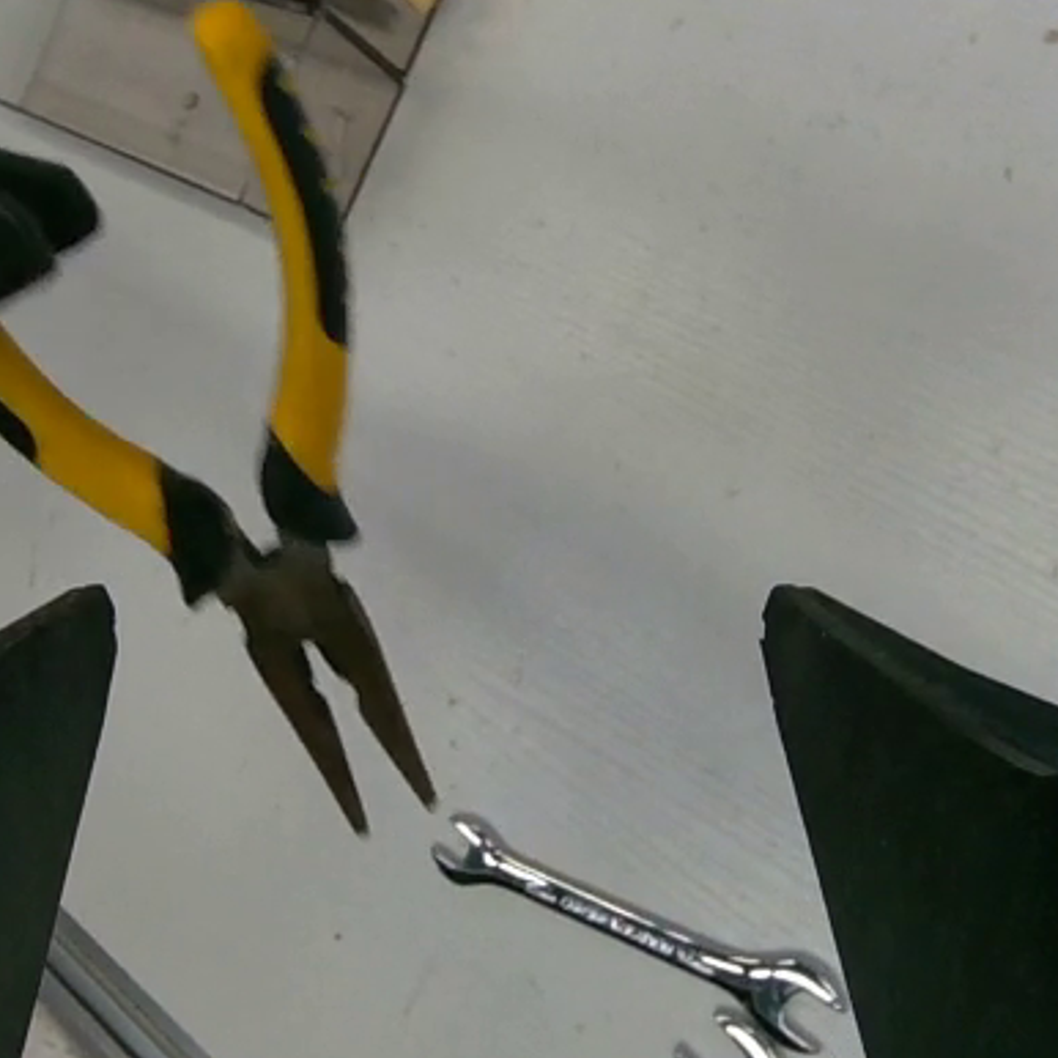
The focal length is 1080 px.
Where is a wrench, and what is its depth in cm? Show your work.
Position in the image: (760, 977)
Endpoints: (462, 835), (791, 997)
Size in pixels = √((791 − 462)² + (997 − 835)²) = 367 px
Physical size ≈ 12.5 cm
Depth = focal length × physical size / size in pixels = 1080 × 12.5 / 367 = 36.8 cm
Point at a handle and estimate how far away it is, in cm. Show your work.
Position in the image: (300, 470)
Endpoints: (250, 15), (328, 541)
Size in pixels = √((328 − 250)² + (541 − 15)²) = 532 px
Physical size ≈ 9.3 cm
Depth = focal length × physical size / size in pixels = 1080 × 9.3 / 532 = 18.9 cm
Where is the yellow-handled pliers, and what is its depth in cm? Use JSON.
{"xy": [286, 593], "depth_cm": 20.7}
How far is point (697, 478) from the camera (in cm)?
38.4
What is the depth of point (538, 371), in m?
0.417
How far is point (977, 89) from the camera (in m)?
0.359
